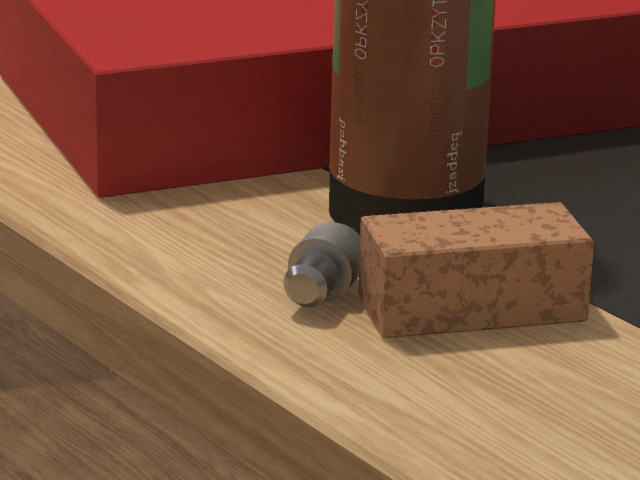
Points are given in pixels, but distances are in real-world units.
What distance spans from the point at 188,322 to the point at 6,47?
0.681 ft

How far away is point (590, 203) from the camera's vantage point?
75.4 cm

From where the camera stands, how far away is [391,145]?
2.323 ft

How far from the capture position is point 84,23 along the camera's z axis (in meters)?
0.77

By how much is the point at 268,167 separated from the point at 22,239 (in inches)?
3.57

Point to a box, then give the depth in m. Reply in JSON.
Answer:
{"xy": [474, 269], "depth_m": 0.656}

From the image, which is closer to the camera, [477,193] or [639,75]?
[477,193]

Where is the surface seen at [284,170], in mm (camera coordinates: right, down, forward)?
(-12, -23, 769)

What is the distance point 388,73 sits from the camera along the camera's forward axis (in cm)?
69.9

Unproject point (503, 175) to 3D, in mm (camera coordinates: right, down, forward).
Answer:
(62, -22, 774)

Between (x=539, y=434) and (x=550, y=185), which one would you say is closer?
(x=539, y=434)

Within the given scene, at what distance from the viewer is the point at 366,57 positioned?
2.299 ft

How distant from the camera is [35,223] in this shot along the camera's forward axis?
729 mm

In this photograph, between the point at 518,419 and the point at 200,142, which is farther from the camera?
the point at 200,142

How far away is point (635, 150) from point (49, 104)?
0.20m

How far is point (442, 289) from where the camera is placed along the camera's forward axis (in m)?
0.66

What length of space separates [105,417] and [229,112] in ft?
5.54

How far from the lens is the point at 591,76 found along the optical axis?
31.57 inches
